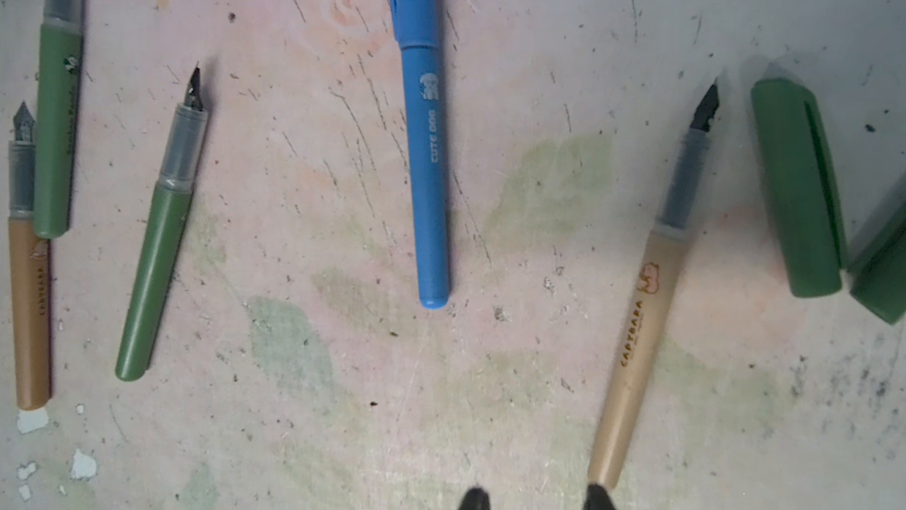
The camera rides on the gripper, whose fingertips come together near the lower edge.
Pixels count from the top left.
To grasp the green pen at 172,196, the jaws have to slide left.
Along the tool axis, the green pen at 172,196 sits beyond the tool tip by 10.9 cm.
